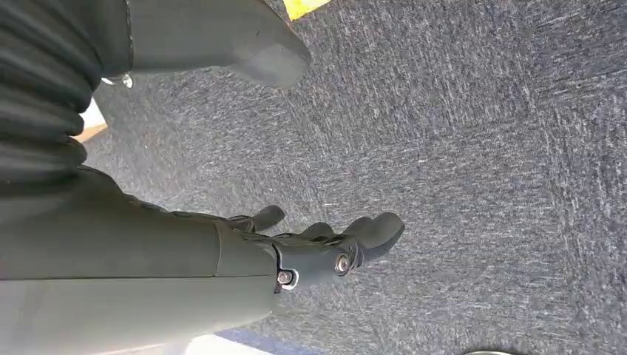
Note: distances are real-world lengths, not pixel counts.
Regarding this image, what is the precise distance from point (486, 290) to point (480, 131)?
36.7 centimetres

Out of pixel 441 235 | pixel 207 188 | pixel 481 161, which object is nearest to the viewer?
pixel 481 161

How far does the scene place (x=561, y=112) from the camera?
50.5cm

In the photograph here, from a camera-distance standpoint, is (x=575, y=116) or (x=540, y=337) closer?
(x=575, y=116)

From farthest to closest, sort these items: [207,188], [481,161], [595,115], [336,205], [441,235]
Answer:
[207,188], [336,205], [441,235], [481,161], [595,115]

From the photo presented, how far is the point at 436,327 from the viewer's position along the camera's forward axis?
830mm

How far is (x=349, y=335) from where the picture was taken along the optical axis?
1.042 meters

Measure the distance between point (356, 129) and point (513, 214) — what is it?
0.357 metres

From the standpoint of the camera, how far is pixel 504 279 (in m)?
0.675

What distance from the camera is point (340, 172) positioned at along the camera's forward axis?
0.793m

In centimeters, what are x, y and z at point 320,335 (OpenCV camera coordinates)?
(2.3, 55.3, 113.2)

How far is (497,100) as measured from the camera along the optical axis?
54.7 cm

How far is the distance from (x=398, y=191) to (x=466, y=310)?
337mm

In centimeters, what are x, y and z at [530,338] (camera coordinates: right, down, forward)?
(47.7, 35.0, 69.8)

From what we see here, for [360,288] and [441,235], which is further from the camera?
[360,288]

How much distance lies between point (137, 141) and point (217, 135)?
51.9 cm

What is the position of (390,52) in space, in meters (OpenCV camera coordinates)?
(0.145, -0.244, 0.610)

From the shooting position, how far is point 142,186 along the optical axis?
143.2 centimetres

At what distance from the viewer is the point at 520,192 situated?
589 millimetres

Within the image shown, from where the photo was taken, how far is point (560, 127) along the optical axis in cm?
51.4

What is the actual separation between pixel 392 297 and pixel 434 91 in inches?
22.09

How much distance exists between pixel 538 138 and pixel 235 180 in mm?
812
